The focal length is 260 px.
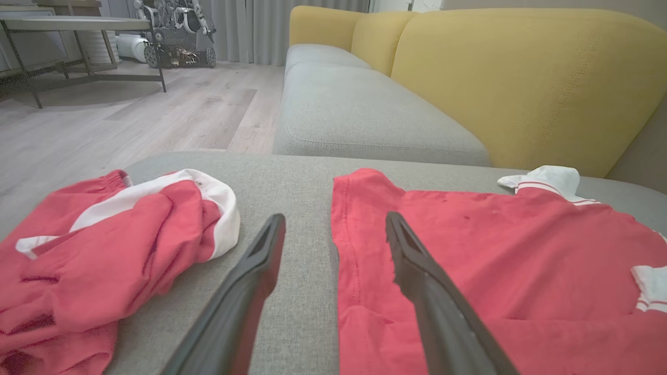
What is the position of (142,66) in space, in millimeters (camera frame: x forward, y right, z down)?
(2534, -1973, -1370)

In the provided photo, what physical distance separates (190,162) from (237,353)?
387 mm

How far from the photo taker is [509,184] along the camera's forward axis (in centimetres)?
38.2

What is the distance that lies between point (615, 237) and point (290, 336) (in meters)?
0.394

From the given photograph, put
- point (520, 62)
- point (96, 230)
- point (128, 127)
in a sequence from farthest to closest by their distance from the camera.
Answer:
1. point (128, 127)
2. point (520, 62)
3. point (96, 230)

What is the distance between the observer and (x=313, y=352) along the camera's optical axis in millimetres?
171

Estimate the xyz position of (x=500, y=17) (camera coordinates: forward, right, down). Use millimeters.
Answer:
(739, 503, -550)

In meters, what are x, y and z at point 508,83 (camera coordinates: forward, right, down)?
(0.669, 0.470, -0.313)

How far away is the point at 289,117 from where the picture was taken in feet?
2.194

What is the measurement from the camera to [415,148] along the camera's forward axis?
61.4 cm

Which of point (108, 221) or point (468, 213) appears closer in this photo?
point (108, 221)

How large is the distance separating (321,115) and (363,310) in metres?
0.560

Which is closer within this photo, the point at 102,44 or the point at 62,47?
the point at 62,47

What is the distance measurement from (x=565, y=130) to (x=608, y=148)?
6.23 inches

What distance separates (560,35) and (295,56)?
1.591m

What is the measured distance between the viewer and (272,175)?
354mm

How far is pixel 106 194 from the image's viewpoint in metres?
0.254

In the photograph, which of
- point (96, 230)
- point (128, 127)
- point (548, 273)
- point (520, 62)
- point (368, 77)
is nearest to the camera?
point (96, 230)

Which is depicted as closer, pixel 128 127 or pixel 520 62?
pixel 520 62

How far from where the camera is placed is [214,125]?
1437 mm

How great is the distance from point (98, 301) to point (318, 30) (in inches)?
113.79

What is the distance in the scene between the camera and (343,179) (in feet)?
0.904

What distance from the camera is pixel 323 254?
23.8cm
